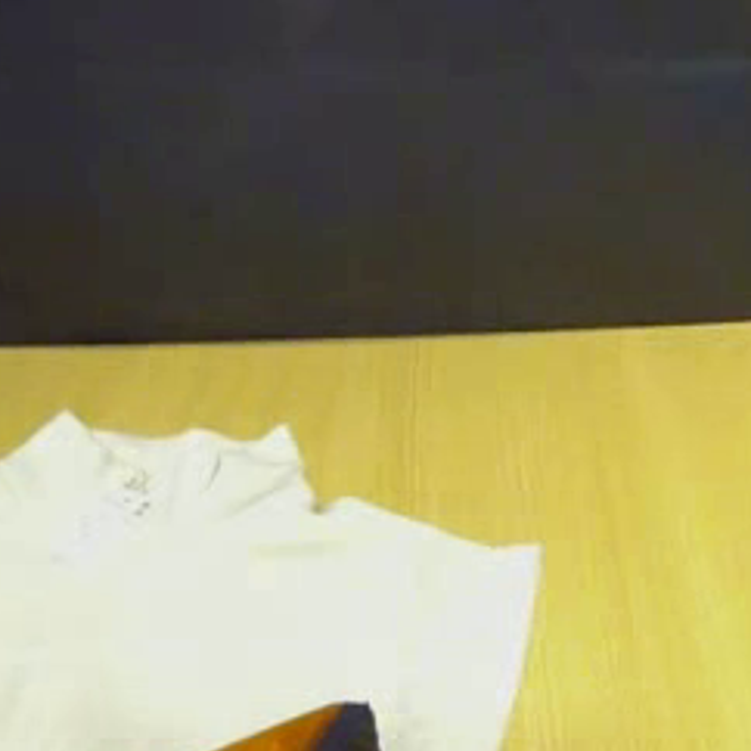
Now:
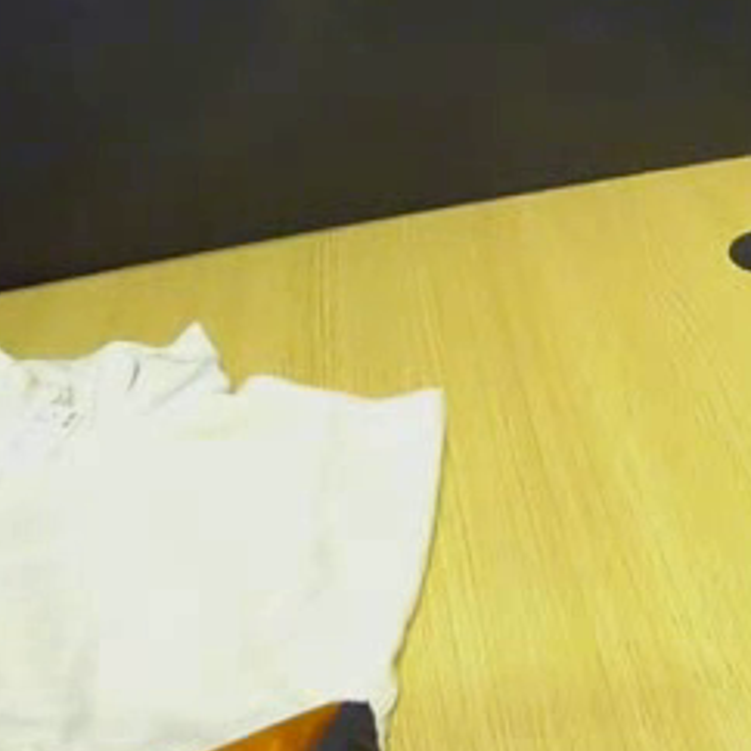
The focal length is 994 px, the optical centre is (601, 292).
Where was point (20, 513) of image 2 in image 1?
[79, 601]
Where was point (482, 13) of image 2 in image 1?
[625, 145]
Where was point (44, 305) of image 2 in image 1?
[123, 370]
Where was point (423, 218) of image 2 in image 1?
[527, 338]
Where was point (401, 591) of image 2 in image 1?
[483, 749]
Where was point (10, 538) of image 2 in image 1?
[67, 626]
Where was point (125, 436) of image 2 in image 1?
[202, 537]
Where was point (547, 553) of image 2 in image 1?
[625, 726]
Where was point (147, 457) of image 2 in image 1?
[219, 562]
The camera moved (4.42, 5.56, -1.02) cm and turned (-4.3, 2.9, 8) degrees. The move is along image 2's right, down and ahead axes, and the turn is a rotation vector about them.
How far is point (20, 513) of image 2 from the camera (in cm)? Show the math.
In image 1: (79, 601)
Lens distortion: too large to triangulate
Estimated depth ≈ 47.9 cm
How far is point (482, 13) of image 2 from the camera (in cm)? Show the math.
In image 1: (625, 145)
Lens distortion: too large to triangulate
Estimated depth ≈ 62.2 cm
